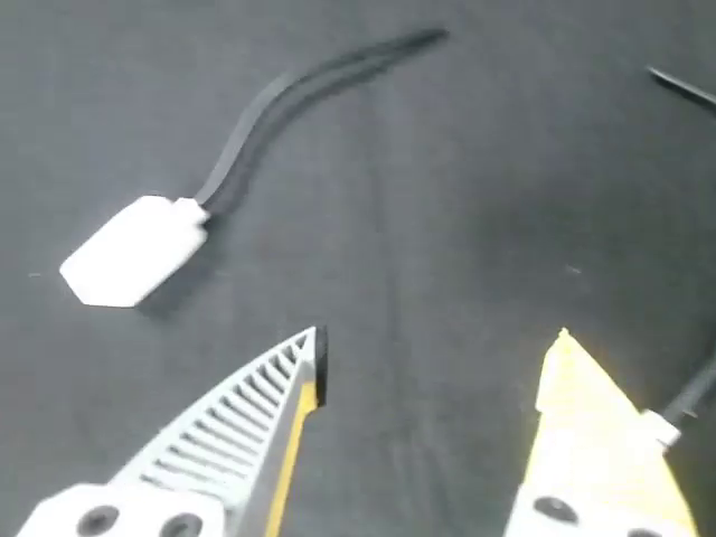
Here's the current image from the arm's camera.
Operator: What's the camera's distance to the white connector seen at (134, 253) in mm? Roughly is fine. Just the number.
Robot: 211
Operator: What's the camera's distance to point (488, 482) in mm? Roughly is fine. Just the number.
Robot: 188
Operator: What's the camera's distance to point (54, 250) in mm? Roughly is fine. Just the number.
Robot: 224
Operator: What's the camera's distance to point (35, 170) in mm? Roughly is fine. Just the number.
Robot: 226
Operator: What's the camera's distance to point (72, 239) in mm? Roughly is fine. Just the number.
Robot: 222
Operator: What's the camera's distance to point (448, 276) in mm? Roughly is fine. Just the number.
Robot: 193
